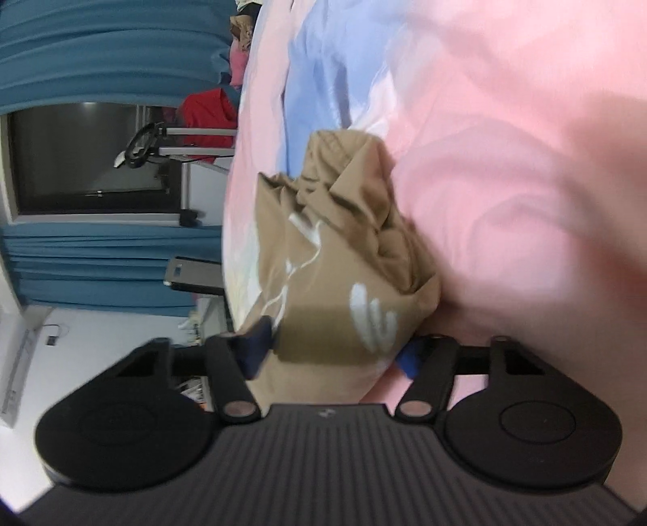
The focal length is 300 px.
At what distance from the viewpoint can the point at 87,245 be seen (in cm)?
150.0

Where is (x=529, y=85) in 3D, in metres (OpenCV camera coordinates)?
(0.078, -0.065, 0.084)

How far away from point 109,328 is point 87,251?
57.7cm

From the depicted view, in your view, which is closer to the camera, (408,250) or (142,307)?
(408,250)

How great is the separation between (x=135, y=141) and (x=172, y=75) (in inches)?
19.16

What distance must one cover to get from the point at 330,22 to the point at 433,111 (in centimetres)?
18.9

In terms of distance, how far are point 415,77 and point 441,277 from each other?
0.118 meters

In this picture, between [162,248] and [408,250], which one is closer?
[408,250]

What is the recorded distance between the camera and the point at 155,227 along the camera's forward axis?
64.68 inches

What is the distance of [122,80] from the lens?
1.116m

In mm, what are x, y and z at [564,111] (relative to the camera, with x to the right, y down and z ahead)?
(83, -50, 73)

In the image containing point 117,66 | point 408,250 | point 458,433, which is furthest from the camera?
point 117,66

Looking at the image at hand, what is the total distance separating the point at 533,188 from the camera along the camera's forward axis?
0.296ft

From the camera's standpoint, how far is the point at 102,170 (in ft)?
5.005

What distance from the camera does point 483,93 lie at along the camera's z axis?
10.9 cm

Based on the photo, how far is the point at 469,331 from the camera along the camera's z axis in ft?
0.404

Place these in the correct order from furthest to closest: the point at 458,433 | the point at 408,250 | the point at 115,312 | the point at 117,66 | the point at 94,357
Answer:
the point at 115,312
the point at 94,357
the point at 117,66
the point at 408,250
the point at 458,433

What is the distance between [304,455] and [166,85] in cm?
172.2

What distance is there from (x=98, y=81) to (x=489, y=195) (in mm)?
1839

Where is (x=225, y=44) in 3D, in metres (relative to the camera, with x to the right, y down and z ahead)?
(-0.540, -1.082, 1.225)

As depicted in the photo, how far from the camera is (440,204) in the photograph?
0.445 feet

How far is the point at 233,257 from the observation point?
646 mm

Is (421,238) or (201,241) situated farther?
(201,241)
